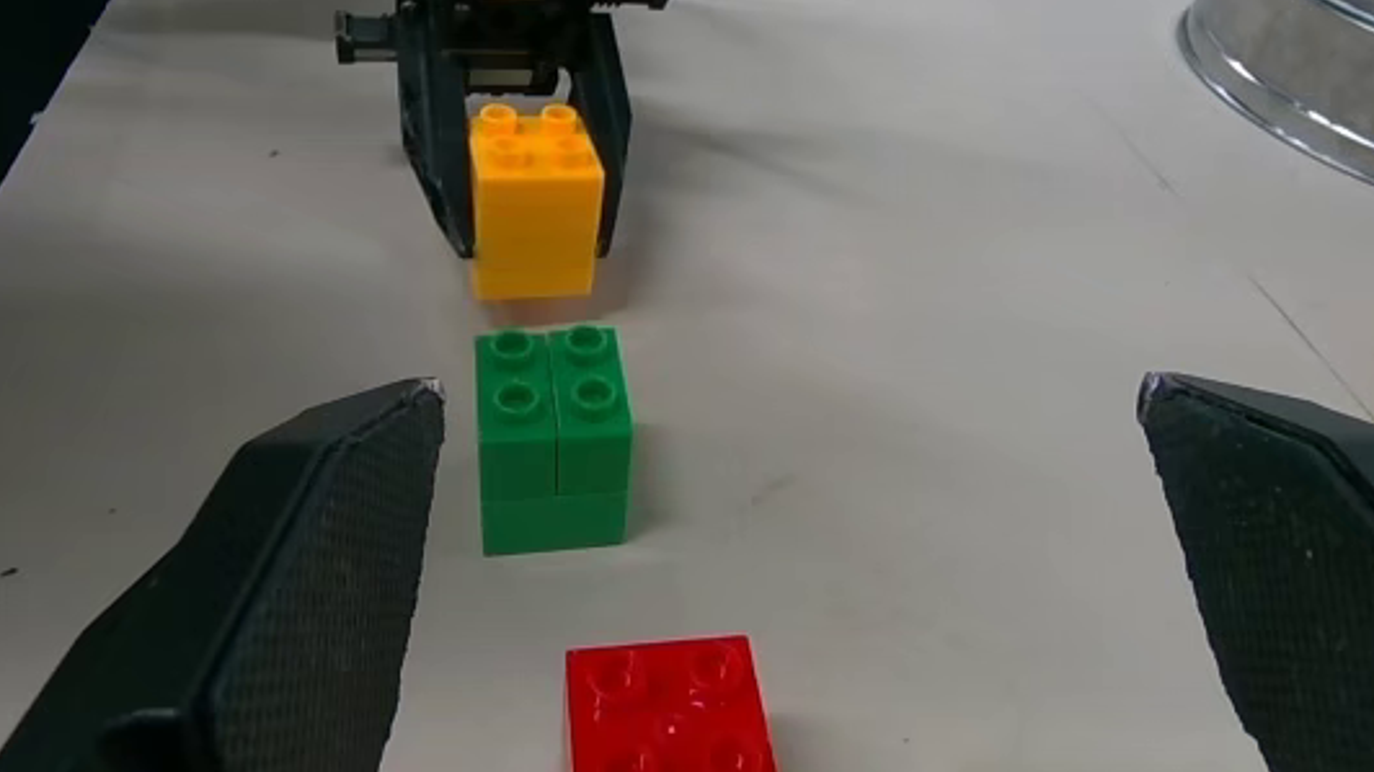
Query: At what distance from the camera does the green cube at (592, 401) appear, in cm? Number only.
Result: 21.3
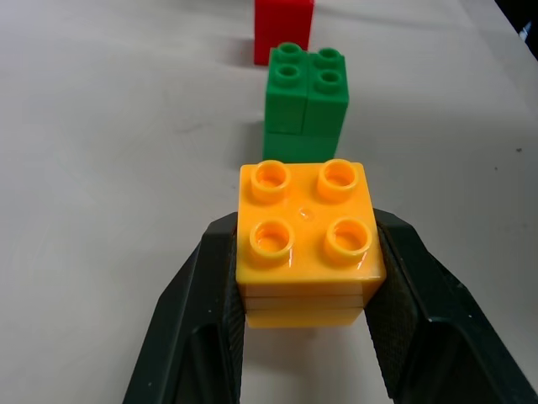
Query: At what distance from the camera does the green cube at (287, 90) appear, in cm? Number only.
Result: 11.9
